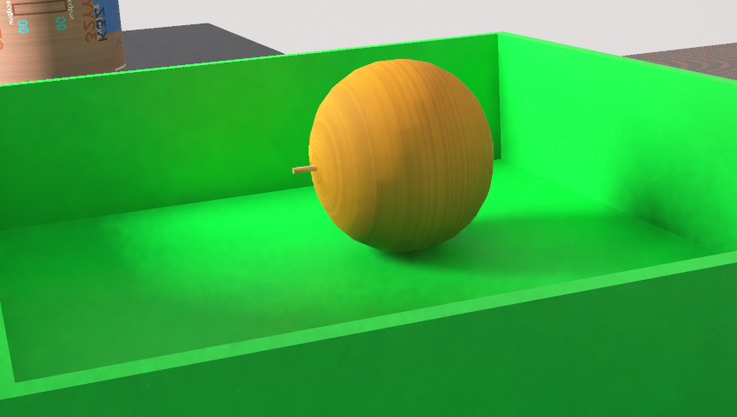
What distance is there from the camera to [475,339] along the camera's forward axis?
241 millimetres

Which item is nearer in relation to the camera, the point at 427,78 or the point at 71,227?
the point at 427,78

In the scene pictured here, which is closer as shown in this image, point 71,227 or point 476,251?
point 476,251

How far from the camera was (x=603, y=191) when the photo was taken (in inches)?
22.62

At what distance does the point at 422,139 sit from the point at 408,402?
24.3 cm

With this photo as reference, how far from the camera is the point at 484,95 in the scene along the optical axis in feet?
2.185

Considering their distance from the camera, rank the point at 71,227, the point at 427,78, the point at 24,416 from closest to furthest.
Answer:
the point at 24,416 < the point at 427,78 < the point at 71,227

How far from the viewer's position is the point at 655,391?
26.0 cm

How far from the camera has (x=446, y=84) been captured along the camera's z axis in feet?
1.604

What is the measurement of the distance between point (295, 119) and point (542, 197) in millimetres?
139

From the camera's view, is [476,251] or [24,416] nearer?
[24,416]

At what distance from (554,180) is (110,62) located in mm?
261

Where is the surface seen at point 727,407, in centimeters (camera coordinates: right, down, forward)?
(8.1, 4.5, 26.8)

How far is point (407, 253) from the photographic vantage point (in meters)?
0.517

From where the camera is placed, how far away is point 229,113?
618mm

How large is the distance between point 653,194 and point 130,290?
235 millimetres

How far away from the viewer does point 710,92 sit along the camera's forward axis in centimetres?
48.2

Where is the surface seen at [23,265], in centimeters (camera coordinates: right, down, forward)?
(-15.6, 2.6, 53.2)

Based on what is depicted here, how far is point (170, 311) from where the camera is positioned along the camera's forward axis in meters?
0.462

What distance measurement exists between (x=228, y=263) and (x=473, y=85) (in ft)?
0.689

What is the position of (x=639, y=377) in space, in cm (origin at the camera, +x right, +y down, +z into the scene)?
(5.9, 3.7, 25.8)

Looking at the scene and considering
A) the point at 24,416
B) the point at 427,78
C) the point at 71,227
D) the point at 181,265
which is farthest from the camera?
the point at 71,227
